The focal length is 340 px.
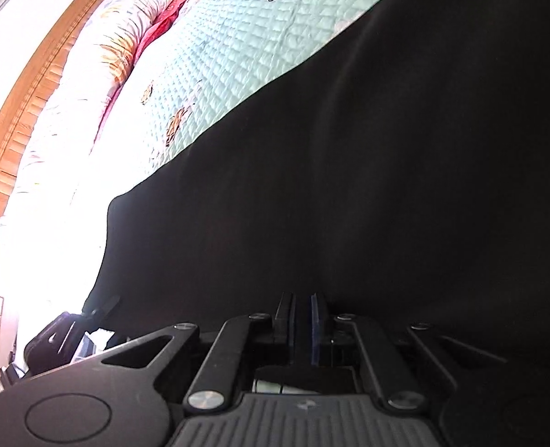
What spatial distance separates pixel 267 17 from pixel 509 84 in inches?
13.32

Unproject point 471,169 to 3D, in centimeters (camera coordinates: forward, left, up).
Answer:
(13.0, -8.5, 2.4)

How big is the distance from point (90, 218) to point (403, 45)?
70.1cm

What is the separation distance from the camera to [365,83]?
0.607 feet

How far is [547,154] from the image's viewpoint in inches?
4.14

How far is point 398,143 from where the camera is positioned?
16.1cm

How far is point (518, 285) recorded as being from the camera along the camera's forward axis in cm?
9.1

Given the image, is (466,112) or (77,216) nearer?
(466,112)

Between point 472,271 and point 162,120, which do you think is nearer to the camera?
point 472,271

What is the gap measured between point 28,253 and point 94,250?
0.550m

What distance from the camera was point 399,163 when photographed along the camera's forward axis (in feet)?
0.522

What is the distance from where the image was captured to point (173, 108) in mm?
508

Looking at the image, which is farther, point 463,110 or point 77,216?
point 77,216

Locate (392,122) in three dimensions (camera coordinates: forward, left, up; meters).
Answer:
(0.166, -0.061, 0.053)

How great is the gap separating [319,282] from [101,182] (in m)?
0.721

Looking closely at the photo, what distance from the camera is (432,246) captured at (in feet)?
0.392

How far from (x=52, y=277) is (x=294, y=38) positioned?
1.003m

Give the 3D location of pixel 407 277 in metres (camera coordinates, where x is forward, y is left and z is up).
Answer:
(0.124, -0.051, -0.021)

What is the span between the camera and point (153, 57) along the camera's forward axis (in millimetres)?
896

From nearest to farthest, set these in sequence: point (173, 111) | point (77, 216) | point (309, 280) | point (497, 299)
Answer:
1. point (497, 299)
2. point (309, 280)
3. point (173, 111)
4. point (77, 216)

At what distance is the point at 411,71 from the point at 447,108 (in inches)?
1.40

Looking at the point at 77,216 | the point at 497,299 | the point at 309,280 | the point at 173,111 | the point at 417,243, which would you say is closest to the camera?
the point at 497,299

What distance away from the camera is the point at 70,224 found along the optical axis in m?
0.858
